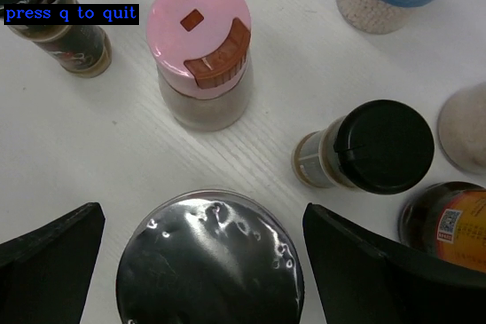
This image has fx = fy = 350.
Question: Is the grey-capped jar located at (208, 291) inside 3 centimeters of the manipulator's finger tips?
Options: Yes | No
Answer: No

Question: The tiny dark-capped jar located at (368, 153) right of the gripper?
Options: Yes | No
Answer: Yes

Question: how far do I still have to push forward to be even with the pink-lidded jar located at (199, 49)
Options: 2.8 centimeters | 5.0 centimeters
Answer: 5.0 centimeters

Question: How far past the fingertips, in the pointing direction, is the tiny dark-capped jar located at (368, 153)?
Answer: 1.6 centimeters.

